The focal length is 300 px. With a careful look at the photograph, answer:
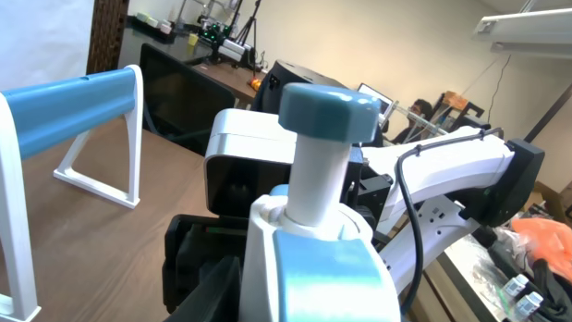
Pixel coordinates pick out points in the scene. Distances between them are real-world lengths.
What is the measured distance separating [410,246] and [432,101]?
172.56 inches

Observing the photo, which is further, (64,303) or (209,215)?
(209,215)

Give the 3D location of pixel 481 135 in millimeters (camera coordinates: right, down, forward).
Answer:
(222, -29, 344)

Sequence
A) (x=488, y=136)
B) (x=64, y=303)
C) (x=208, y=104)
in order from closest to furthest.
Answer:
(x=488, y=136)
(x=64, y=303)
(x=208, y=104)

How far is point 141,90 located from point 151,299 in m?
0.363

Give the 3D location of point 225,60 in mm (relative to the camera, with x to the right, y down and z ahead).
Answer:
(-566, -928, 2761)

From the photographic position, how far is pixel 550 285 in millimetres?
884

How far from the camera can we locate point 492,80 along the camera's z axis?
412.2cm

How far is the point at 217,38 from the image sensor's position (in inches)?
113.50

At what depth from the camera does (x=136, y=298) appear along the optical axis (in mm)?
459

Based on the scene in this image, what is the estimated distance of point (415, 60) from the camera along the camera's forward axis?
13.506 ft

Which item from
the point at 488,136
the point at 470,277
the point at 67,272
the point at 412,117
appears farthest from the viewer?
the point at 412,117

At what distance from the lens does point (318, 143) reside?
66 mm

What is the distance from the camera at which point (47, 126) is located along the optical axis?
33.2cm

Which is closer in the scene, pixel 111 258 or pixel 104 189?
pixel 111 258

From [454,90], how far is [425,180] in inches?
179.83

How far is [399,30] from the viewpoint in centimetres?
400.9

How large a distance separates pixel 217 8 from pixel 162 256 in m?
3.451

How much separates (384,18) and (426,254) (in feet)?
13.903

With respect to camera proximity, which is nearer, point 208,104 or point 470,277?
point 470,277

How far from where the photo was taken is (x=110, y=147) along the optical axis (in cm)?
77.4

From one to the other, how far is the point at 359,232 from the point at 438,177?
0.894 ft

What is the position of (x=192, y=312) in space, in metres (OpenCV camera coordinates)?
(-0.021, 0.033, 0.065)
